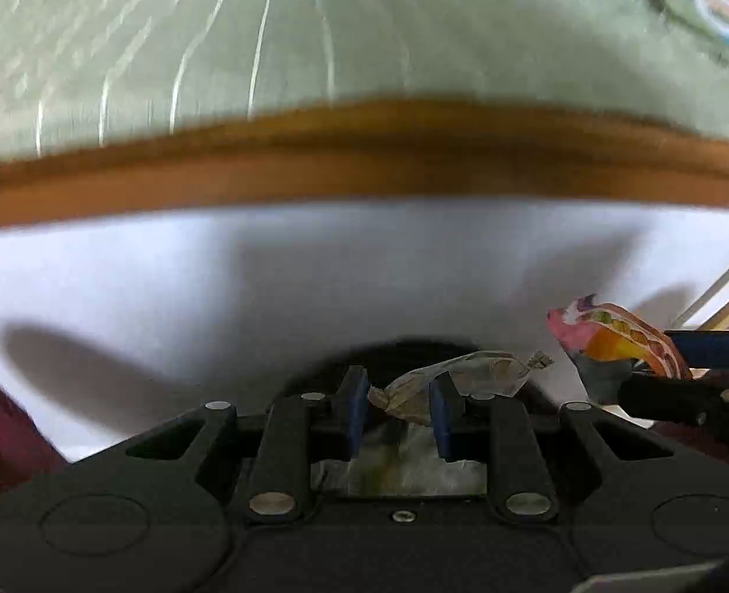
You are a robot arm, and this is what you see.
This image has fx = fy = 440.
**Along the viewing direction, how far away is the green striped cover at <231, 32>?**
0.164m

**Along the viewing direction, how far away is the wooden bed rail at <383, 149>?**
0.184m

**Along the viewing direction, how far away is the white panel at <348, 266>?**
0.294m

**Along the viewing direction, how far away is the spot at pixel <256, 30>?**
0.165m

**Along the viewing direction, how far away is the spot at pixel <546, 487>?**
0.061m

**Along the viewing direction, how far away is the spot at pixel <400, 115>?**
0.157m

